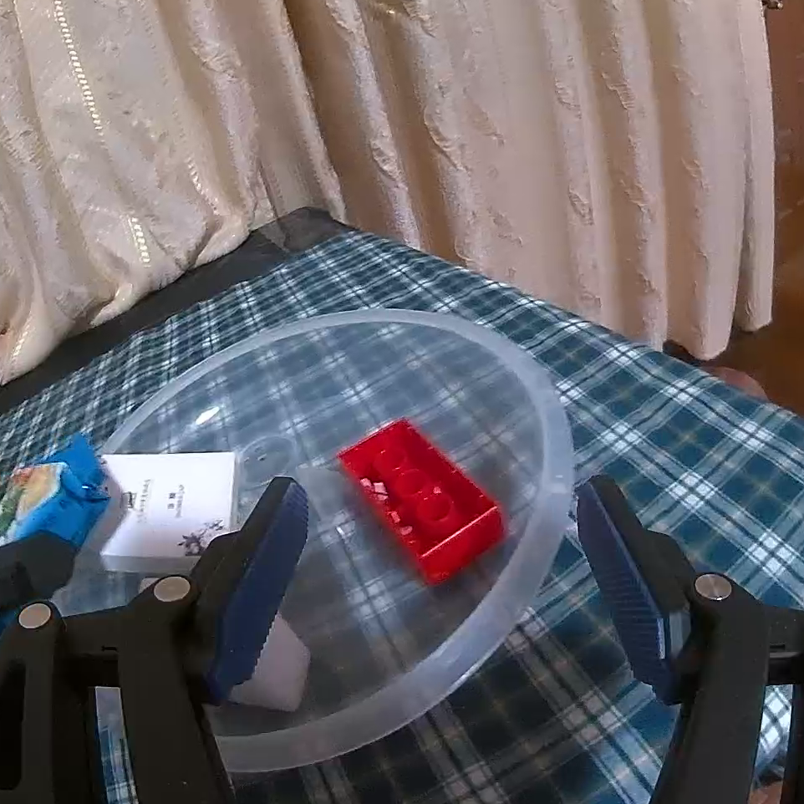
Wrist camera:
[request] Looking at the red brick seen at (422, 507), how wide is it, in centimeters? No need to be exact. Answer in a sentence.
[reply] The red brick seen at (422, 507) measures 3 centimeters across.
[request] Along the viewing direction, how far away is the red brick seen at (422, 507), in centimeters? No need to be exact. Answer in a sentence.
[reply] Measured from the camera, the red brick seen at (422, 507) is 17 centimeters away.
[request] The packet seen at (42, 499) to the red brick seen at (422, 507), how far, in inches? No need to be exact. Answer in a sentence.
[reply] The packet seen at (42, 499) and the red brick seen at (422, 507) sit about 5 inches from each other.
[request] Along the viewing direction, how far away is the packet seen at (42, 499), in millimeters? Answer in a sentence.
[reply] The packet seen at (42, 499) appears at a camera distance of 121 millimeters.
